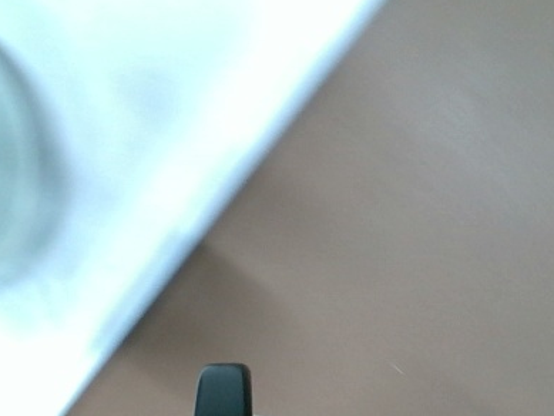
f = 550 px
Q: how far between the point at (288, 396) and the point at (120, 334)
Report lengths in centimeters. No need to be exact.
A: 12cm
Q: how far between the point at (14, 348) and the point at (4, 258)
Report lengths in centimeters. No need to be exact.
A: 7cm
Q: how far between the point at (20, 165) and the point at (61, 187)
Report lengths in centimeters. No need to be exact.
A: 3cm
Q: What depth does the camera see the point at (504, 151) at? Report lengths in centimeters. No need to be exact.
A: 31cm
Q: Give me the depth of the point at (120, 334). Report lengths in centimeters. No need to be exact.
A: 36cm
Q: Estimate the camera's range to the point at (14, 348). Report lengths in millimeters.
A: 366mm
